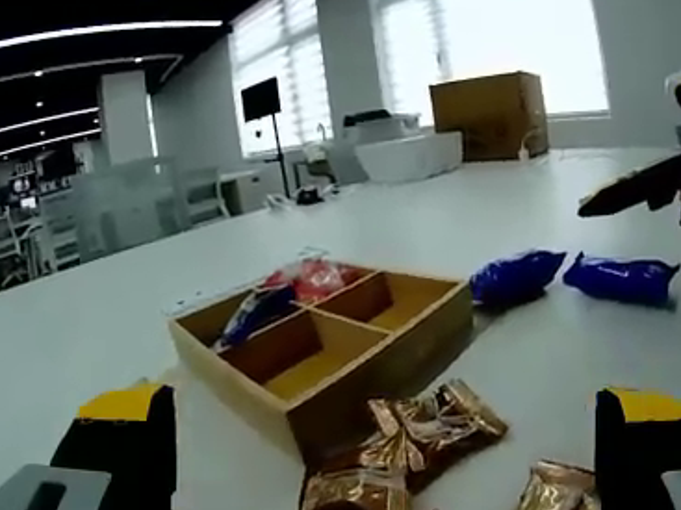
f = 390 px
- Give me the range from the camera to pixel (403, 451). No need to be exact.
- ~0.2m
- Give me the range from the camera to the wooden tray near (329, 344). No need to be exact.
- ~0.3m
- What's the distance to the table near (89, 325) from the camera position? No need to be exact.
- ~0.5m
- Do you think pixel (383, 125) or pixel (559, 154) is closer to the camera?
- Pixel (559, 154)
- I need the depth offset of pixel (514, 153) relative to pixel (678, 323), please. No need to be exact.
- ~1.3m
